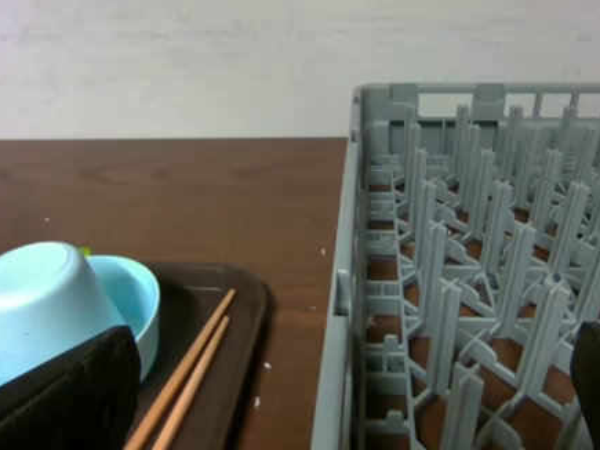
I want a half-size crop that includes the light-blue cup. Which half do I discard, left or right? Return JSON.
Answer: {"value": "right"}
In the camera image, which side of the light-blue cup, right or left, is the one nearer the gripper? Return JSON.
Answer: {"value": "right"}
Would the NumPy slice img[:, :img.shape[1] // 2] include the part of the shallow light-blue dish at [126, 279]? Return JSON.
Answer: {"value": "yes"}
